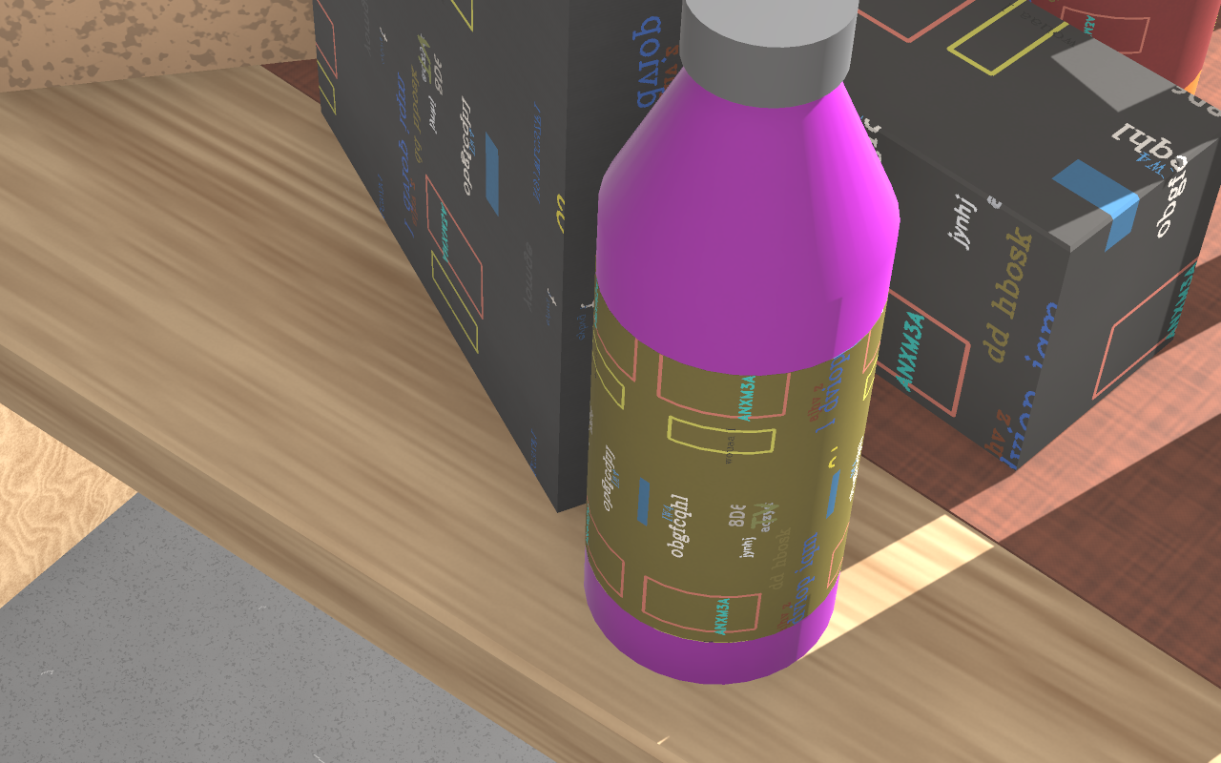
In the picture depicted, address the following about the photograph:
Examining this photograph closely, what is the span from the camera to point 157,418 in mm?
526

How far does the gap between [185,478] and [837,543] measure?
160mm

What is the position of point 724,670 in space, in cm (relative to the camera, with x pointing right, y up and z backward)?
(2.4, -6.1, -47.4)

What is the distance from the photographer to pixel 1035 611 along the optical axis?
49.4cm

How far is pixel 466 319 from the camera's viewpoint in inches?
20.83

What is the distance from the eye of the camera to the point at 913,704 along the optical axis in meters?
0.476

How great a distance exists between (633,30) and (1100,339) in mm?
157

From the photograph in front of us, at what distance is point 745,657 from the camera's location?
18.59 inches

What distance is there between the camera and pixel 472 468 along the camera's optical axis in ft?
1.699

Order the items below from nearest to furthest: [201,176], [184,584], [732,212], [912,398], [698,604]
[732,212] < [698,604] < [912,398] < [201,176] < [184,584]

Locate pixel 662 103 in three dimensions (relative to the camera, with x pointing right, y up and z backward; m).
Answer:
(0.009, 0.050, -0.400)

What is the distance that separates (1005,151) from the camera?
0.490m

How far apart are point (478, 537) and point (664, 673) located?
0.056 m

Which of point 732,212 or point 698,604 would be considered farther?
point 698,604

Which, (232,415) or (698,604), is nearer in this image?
(698,604)

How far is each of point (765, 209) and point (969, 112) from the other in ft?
0.413

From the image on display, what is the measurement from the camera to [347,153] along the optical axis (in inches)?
23.15
